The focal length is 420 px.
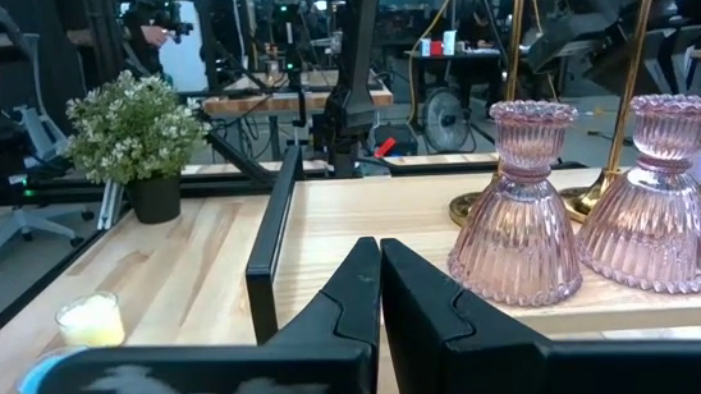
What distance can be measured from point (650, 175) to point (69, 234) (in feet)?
8.504

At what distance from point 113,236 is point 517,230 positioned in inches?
22.98

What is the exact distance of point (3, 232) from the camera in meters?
2.129

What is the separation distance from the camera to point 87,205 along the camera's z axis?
0.705 metres

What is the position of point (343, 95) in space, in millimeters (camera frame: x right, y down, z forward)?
(-12, -164, 673)

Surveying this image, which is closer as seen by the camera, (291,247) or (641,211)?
(641,211)

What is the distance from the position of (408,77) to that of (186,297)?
11.868 ft

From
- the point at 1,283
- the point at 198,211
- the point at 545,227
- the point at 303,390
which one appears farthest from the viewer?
the point at 1,283

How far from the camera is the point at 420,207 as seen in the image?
31.3 centimetres

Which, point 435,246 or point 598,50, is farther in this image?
point 598,50

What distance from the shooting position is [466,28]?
382.7cm

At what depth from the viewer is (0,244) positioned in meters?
2.076

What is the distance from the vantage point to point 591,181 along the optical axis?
0.349 metres

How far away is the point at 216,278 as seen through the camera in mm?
497

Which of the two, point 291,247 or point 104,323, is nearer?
point 291,247

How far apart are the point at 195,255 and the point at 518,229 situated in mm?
449

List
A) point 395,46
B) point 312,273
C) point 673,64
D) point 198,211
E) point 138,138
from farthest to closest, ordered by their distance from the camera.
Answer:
point 395,46, point 198,211, point 138,138, point 673,64, point 312,273

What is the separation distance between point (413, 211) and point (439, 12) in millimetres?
3946

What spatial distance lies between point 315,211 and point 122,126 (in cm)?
36.1

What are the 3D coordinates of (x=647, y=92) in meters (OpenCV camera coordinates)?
(0.245, -0.086, 0.341)

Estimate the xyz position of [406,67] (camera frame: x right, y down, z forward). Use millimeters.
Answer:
(520, -1219, 3907)

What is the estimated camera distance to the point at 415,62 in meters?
3.709

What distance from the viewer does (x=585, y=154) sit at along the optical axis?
3384 mm
